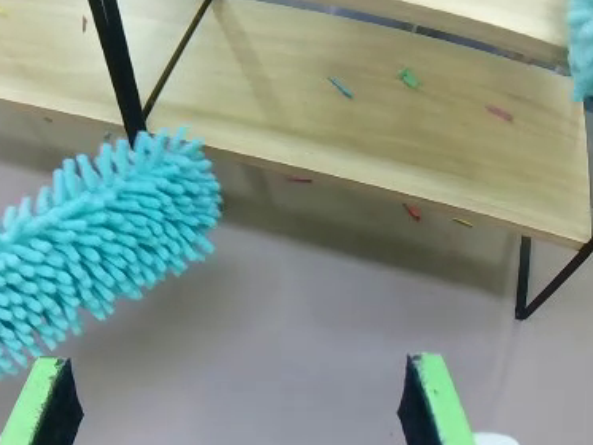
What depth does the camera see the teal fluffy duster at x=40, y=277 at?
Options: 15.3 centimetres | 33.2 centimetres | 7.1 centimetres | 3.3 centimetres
33.2 centimetres
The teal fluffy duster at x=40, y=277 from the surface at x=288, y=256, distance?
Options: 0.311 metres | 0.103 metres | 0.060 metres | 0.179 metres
0.311 metres
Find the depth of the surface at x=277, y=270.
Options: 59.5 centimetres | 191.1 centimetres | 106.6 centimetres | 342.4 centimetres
59.5 centimetres
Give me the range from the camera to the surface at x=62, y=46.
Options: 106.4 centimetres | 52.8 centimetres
52.8 centimetres
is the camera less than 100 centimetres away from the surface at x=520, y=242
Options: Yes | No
Yes
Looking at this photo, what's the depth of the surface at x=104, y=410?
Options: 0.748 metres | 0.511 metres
0.511 metres
